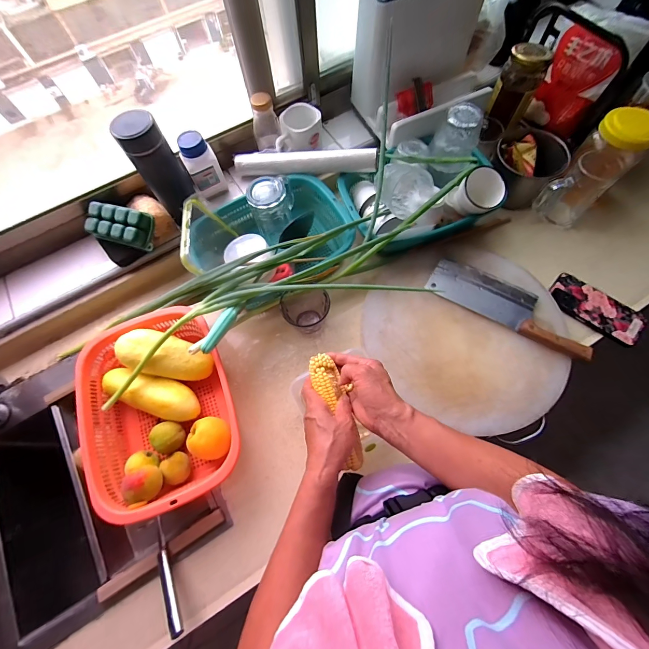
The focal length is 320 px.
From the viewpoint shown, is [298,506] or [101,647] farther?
[101,647]

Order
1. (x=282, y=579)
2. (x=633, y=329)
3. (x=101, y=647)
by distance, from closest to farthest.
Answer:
(x=282, y=579), (x=101, y=647), (x=633, y=329)

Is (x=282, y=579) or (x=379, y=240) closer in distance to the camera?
(x=282, y=579)

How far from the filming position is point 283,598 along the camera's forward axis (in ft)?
1.01

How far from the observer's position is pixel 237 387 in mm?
591

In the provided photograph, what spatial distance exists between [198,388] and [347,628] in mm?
469

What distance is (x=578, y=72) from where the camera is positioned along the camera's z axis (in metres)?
0.66

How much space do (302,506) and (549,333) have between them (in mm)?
506

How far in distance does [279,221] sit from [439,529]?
56.4cm

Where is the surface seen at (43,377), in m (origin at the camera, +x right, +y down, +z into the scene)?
(-0.571, 0.107, 0.643)

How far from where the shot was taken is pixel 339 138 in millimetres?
916

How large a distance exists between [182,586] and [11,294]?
2.104 ft

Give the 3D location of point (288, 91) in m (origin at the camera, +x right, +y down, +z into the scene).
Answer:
(-0.079, -0.516, 0.701)

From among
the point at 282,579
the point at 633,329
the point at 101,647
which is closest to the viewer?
the point at 282,579

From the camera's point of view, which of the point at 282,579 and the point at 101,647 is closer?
the point at 282,579

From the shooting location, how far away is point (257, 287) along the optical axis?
1.733 ft

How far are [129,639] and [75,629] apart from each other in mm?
83

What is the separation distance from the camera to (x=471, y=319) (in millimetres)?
599

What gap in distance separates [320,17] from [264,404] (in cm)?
86.5

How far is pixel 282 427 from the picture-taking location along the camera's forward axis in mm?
565

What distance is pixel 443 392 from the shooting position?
555 millimetres

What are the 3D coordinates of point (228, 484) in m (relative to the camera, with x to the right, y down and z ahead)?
(-0.162, 0.272, 0.538)

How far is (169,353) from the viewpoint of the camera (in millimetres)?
544
